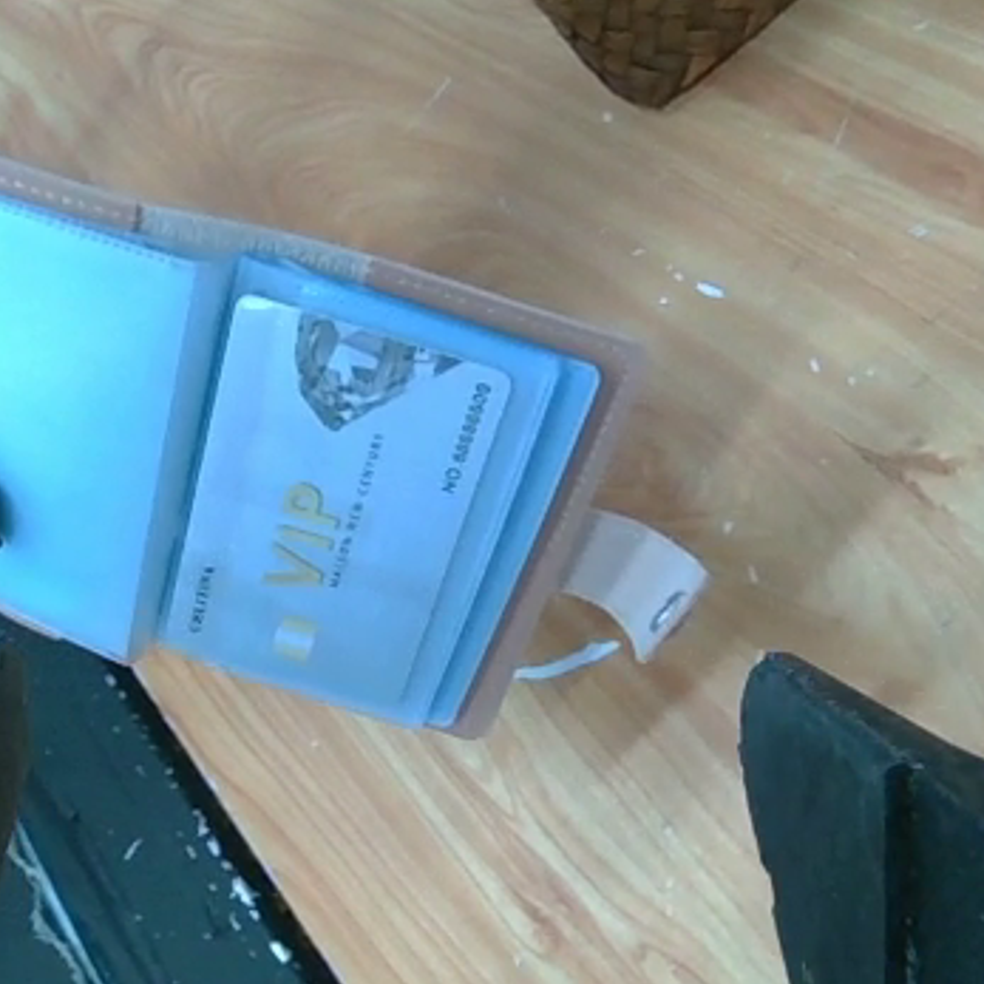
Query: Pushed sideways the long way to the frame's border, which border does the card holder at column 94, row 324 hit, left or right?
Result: right
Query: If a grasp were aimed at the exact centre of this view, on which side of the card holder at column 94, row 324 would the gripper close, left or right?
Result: right
